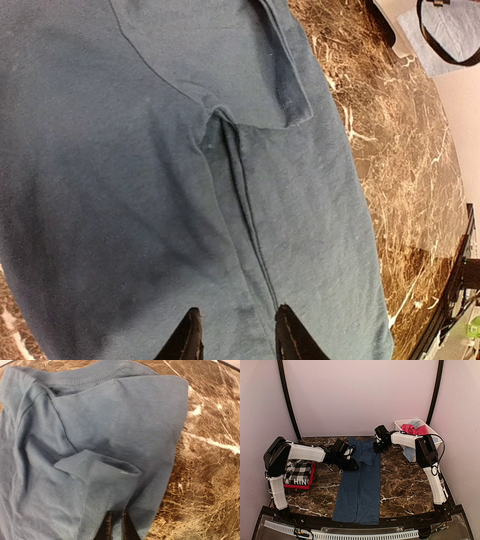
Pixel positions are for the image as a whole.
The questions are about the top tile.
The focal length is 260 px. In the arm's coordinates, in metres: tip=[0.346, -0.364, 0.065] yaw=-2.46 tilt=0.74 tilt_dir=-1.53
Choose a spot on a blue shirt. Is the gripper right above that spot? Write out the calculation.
Blue shirt: at (188, 150)
Where the gripper would land: (204, 295)
Error right in the picture ≈ -0.009 m
Error up in the picture ≈ 0.076 m
Picture right, in the arm's axes = (cos(yaw), sin(yaw)) = (cos(-2.46), sin(-2.46)) = (-0.777, -0.630)
Picture up, in the arm's axes = (-sin(yaw), cos(yaw)) = (0.630, -0.777)
Move = error right * picture right + error up * picture up = -0.009 * (-0.777, -0.630) + 0.076 * (0.630, -0.777) = (0.055, -0.053) m
Target = tip + move = (0.346, -0.364) + (0.055, -0.053) = (0.401, -0.417) m
Distance to move = sqrt(0.055^2 + (-0.053)^2) = 0.076 m
Lined up (within 0.02 m)? 0.076 >= 0.02, so no
